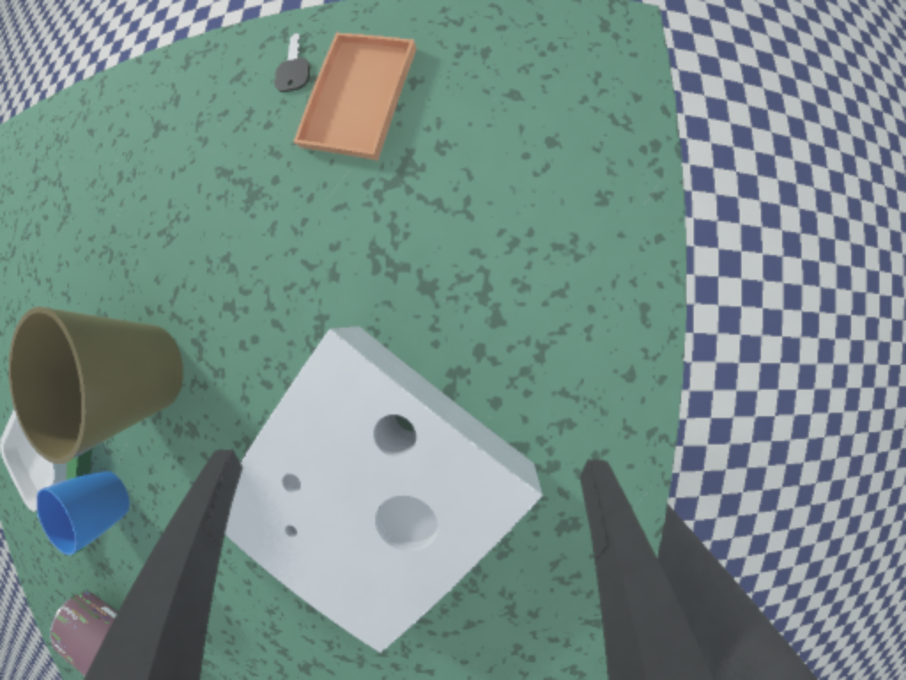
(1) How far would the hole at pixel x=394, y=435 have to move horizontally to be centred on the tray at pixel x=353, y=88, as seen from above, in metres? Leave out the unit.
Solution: 0.185
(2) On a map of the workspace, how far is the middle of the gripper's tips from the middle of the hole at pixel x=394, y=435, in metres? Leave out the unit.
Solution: 0.019
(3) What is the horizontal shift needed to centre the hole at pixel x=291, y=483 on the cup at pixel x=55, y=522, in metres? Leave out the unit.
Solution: 0.197
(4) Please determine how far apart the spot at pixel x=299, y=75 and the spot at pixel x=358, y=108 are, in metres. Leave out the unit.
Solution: 0.049
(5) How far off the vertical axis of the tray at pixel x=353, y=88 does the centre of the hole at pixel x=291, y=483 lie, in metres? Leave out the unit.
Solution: 0.211
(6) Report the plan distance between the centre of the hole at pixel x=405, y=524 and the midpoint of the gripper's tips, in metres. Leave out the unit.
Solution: 0.053
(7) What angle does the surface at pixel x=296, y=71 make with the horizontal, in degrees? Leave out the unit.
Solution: 1
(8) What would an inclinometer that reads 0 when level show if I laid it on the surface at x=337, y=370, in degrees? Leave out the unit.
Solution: 0
